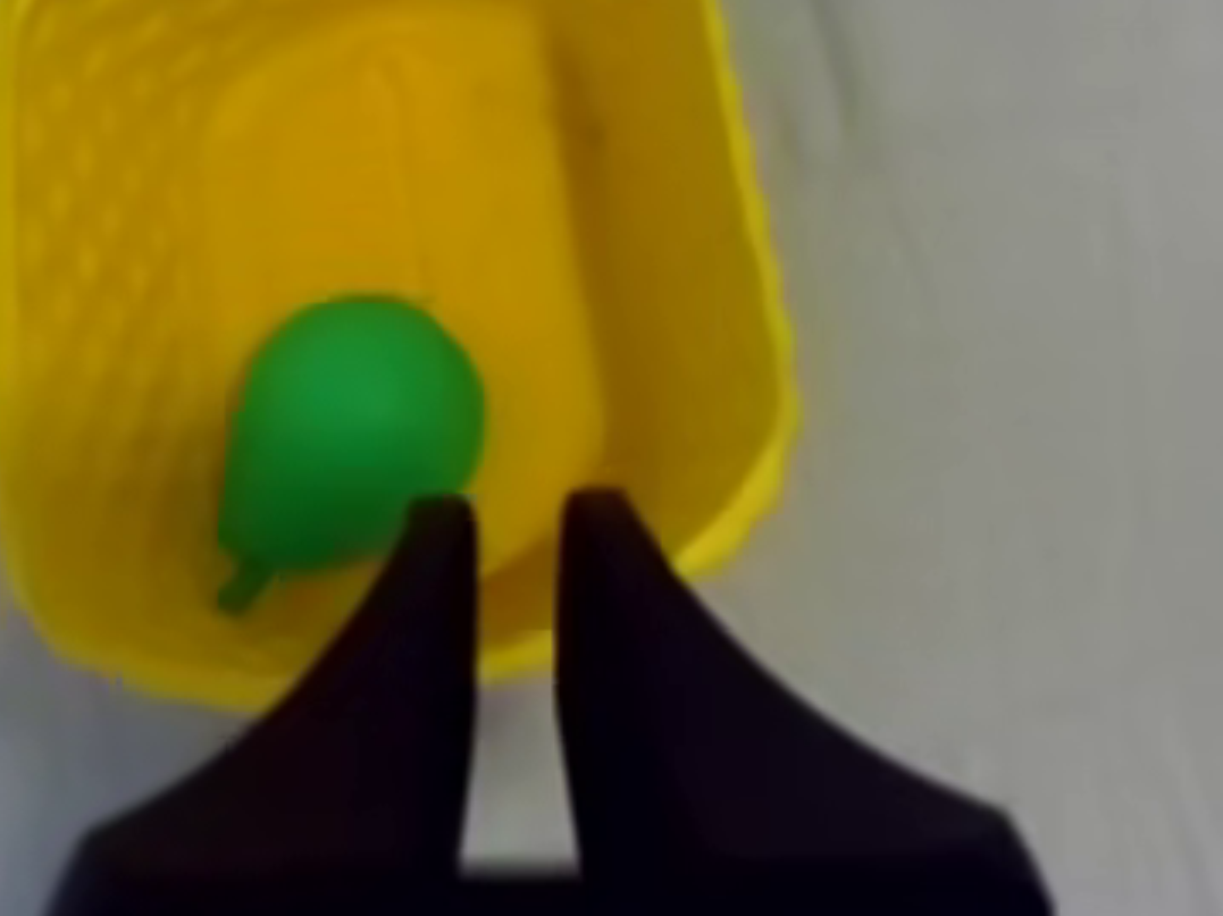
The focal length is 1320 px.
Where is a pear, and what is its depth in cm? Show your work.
Position in the image: (352, 430)
Endpoints: (352, 297), (352, 560)
Apparent span = 560 - 297 = 263 px
Physical span: about 7.4 cm
Depth = focal length * physical span / apparent span = 1320 * 7.4 / 263 = 37.1 cm
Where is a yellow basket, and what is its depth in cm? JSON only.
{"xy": [717, 93], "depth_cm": 29.2}
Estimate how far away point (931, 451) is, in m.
0.375
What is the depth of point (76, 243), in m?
0.342
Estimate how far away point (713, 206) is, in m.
0.301
